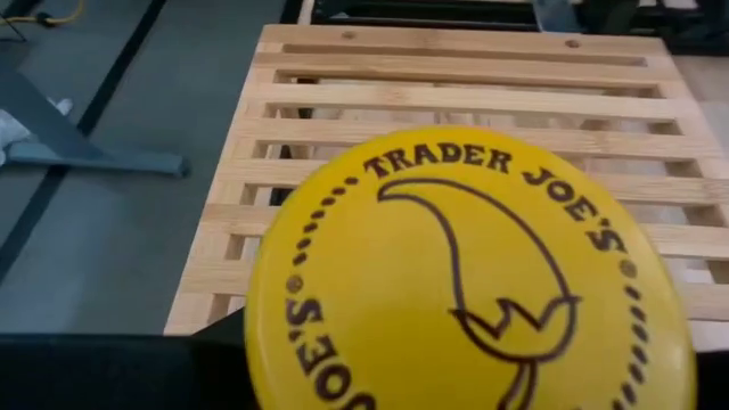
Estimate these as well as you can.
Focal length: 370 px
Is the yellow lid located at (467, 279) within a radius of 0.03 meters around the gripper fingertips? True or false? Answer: False
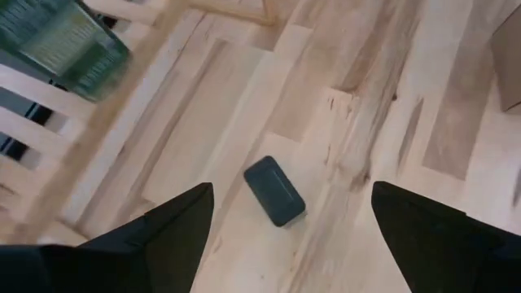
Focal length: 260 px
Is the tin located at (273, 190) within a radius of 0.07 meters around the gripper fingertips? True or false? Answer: False
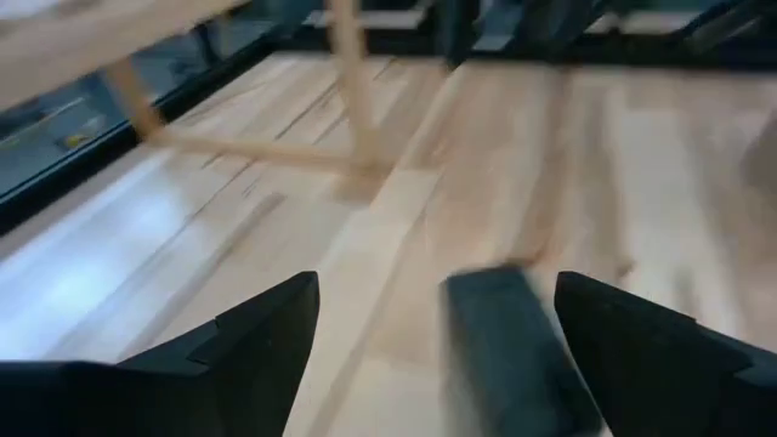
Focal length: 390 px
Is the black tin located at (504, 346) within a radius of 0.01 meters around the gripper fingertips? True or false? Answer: False
